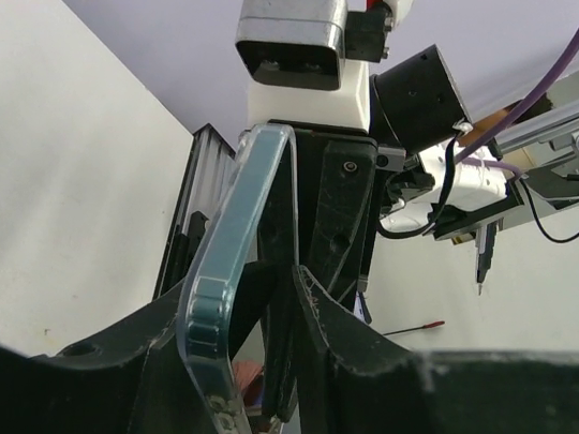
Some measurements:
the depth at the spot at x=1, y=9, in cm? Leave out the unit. 46.2
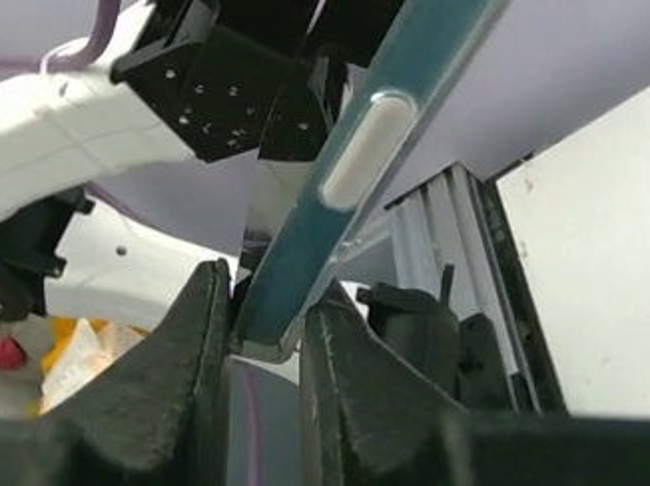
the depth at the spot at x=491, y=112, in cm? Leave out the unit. 74.1
